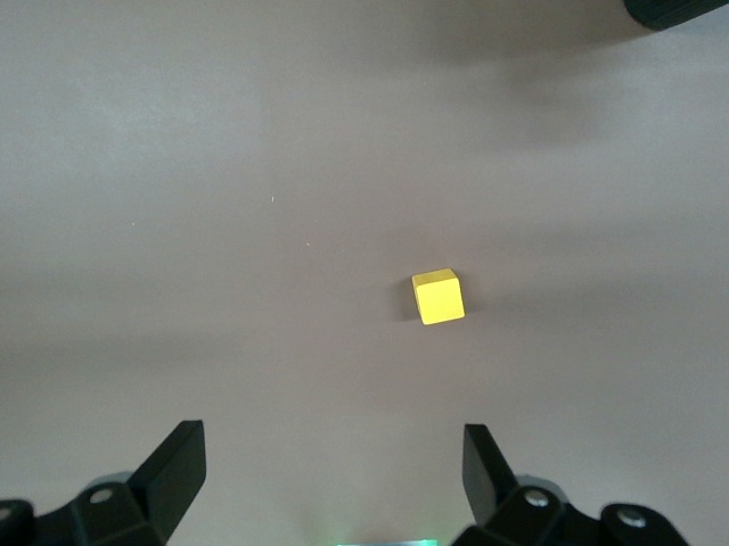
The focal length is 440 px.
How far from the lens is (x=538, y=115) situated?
19.70 inches

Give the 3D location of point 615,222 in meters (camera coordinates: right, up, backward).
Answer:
(0.303, 0.064, -0.534)

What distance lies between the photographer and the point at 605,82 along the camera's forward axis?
492mm

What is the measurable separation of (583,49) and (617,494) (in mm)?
608

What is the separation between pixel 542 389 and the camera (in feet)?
1.95

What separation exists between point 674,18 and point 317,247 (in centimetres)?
44.9

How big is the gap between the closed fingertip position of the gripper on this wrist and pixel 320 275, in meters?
0.39

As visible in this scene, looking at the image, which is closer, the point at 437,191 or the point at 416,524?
the point at 437,191

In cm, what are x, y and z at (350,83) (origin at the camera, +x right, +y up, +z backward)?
(-1.9, 21.4, -49.0)

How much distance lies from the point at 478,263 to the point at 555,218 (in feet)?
0.34

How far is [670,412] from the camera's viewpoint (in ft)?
1.99

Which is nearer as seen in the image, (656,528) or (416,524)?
(656,528)

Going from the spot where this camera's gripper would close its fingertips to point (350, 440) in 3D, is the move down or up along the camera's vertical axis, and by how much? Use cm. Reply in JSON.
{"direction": "down", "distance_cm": 17.2}

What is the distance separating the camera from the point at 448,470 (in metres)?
0.63

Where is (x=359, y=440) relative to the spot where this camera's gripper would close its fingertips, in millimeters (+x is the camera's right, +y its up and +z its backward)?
(0, -172, -450)

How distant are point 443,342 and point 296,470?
281mm

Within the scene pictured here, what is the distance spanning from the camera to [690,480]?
2.085ft

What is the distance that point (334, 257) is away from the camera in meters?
0.54

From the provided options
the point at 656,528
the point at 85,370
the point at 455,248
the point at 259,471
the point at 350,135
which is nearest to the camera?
the point at 656,528

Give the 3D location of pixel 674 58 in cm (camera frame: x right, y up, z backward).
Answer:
(34.2, 24.1, -48.6)

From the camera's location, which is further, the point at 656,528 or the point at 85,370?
the point at 85,370

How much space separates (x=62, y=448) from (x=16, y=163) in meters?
0.39

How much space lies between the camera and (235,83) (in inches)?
19.25

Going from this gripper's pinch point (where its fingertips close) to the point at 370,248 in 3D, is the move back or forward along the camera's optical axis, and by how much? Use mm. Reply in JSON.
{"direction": "forward", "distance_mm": 377}

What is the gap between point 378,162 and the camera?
0.51 m

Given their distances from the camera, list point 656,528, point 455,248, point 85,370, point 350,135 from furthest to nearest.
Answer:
point 85,370, point 455,248, point 350,135, point 656,528

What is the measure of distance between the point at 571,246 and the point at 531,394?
0.679 feet
